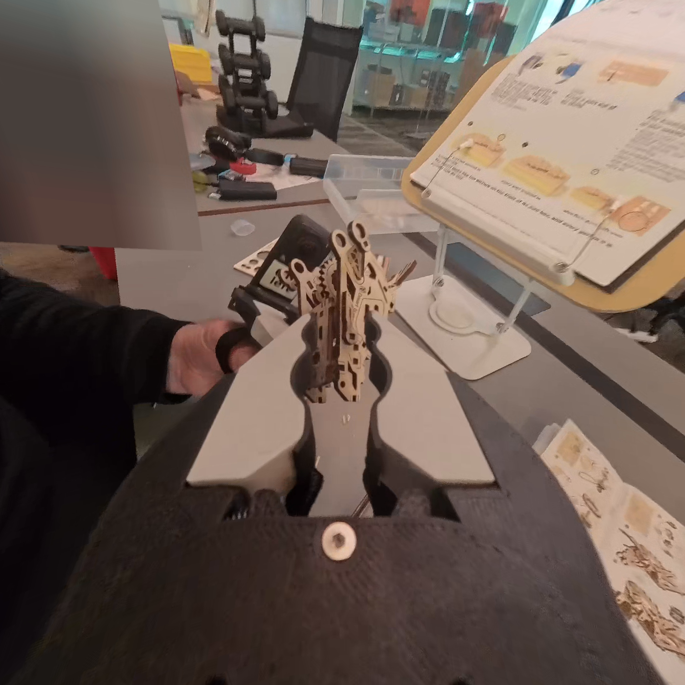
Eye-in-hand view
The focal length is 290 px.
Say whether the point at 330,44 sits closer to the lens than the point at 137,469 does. No
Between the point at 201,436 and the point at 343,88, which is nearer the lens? The point at 201,436
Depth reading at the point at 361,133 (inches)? 154.3 in
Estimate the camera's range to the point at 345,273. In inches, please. 6.3 in
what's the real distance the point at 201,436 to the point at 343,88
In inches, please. 67.2 in
